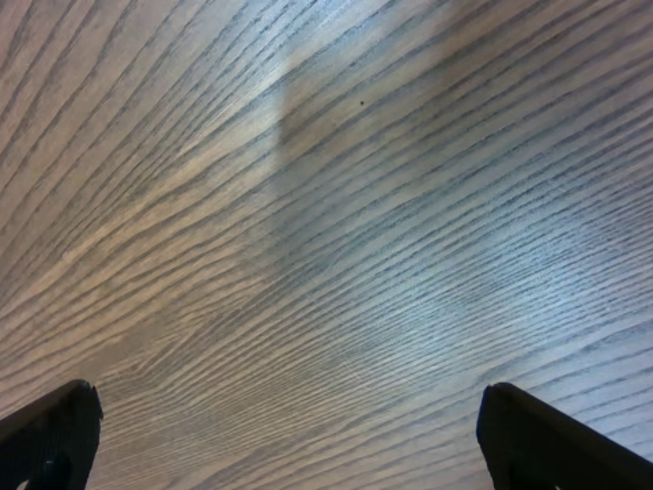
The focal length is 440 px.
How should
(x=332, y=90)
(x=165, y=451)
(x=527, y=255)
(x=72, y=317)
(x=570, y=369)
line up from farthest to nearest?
(x=165, y=451)
(x=72, y=317)
(x=570, y=369)
(x=527, y=255)
(x=332, y=90)

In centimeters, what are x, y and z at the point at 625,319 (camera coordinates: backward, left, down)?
(-19.2, -12.2, 3.1)

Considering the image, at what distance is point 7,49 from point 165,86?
70mm

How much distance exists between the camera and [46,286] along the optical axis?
9.15 inches

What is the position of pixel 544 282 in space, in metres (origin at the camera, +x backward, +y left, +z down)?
(-0.189, -0.089, 0.015)

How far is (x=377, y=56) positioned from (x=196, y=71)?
0.068 m

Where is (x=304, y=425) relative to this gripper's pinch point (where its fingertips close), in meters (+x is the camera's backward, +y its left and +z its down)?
(-0.161, 0.005, 0.070)

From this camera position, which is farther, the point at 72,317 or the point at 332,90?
the point at 72,317

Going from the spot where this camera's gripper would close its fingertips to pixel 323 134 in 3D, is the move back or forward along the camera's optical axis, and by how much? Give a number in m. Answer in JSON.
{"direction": "forward", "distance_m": 0.076}

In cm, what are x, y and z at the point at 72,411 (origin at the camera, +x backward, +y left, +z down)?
(-8.0, 4.8, 3.2)

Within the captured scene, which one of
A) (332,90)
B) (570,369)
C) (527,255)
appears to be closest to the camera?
(332,90)

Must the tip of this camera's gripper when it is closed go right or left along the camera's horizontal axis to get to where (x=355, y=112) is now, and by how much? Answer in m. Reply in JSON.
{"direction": "right", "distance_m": 0.019}

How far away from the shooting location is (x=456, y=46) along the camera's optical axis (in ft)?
0.492

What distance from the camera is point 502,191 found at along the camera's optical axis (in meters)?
0.172

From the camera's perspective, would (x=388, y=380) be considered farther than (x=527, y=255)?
Yes

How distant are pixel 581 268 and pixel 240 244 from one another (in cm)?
14.2

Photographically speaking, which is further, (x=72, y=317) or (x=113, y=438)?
(x=113, y=438)

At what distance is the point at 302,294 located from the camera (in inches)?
8.25

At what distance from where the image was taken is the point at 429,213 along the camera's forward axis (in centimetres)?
18.1

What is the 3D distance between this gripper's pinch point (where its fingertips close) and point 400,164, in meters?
0.108

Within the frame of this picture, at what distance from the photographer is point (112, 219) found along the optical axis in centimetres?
20.4

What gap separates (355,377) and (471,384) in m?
0.056

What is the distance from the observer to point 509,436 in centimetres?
8.6

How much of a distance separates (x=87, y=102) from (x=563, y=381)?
245 millimetres

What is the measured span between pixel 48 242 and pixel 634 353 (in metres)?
0.280

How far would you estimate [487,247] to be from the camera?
7.26 inches

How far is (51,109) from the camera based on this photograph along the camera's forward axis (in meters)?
0.180
